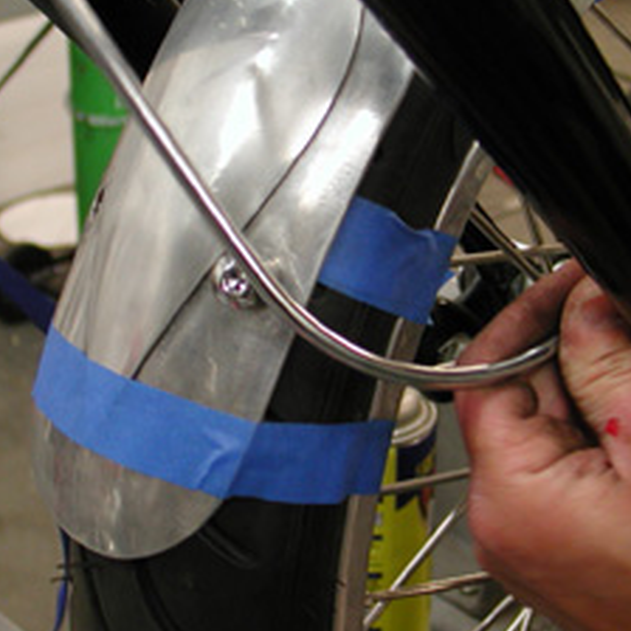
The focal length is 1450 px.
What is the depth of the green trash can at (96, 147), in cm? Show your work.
Endpoints: (72, 44), (81, 227)
Actual size ≈ 27.0 cm
Size in pixels = sqrt((81 - 72)^2 + (227 - 44)^2) = 183 px
Depth = focal length * actual size / size in pixels = 1450 * 27.0 / 183 = 213.9 cm
